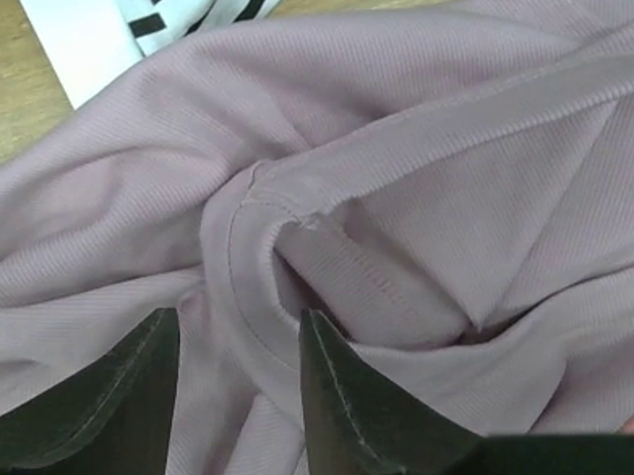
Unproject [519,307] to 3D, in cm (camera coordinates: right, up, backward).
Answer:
(6.9, -2.4, -22.4)

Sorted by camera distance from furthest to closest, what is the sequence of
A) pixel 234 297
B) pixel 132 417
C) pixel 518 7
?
pixel 518 7, pixel 234 297, pixel 132 417

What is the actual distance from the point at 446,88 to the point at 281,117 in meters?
0.056

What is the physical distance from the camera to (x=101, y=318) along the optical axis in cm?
20.4

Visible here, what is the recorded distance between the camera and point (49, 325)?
19.7 centimetres

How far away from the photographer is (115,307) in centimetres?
20.6

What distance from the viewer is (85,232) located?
0.198m

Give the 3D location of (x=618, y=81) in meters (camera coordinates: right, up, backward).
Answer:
(0.081, 0.042, -0.179)

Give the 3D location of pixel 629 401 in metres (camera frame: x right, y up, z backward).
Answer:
(0.112, -0.059, -0.236)

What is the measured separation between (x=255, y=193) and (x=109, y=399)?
0.344 feet

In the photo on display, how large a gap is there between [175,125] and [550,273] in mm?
133

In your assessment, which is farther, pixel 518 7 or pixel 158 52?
pixel 518 7

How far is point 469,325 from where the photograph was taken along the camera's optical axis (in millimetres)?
221

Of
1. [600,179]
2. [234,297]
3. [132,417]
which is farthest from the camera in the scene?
[600,179]

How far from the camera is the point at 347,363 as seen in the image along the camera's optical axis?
0.352ft

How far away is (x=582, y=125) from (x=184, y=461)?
0.544 ft

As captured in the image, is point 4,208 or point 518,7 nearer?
point 4,208

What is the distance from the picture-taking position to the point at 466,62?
0.212 metres

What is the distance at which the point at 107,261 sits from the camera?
8.00 inches

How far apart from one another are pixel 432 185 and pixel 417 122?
0.022 meters

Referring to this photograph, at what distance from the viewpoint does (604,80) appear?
0.593ft

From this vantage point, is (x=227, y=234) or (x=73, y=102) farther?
(x=73, y=102)

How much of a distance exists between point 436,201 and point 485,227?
0.059 feet
